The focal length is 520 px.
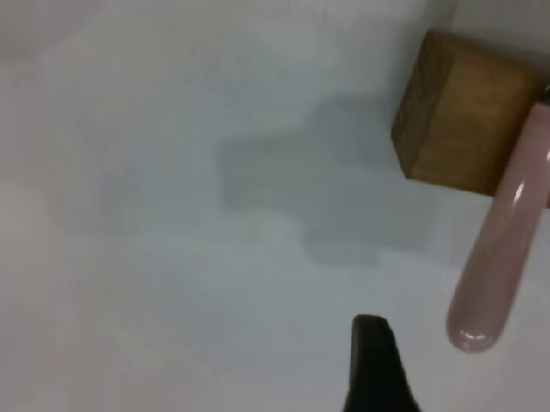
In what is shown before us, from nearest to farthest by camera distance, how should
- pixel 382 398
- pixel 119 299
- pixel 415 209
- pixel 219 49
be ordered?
pixel 382 398, pixel 219 49, pixel 415 209, pixel 119 299

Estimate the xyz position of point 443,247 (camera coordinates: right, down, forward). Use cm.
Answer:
(6.0, 1.3, 18.4)

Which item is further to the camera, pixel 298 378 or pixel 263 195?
pixel 298 378

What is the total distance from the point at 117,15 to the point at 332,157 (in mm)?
78

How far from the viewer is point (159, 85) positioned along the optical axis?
16.2 cm

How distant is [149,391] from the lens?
22.5 centimetres

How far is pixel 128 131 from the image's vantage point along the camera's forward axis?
170 mm

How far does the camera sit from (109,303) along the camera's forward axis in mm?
203

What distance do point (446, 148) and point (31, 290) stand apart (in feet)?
0.530

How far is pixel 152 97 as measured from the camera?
0.538 ft

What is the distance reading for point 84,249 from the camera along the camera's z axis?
19.2cm

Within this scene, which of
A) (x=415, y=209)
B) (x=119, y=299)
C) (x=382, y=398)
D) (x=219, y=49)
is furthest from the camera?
(x=119, y=299)

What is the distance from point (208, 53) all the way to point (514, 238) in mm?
99

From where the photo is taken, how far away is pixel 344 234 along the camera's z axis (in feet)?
0.603

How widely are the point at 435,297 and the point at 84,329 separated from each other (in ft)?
0.449

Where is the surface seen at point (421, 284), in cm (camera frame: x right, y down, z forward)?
(5.5, 2.7, 19.2)

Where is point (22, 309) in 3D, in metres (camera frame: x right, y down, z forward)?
(-0.097, 0.039, 0.206)

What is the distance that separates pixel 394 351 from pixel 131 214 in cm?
11.2

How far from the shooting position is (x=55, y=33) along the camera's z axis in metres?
0.156

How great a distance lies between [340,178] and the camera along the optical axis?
0.174 meters

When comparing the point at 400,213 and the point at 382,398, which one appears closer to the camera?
the point at 382,398

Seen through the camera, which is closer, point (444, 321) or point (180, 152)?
point (180, 152)

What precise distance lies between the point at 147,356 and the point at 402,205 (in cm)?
12.0
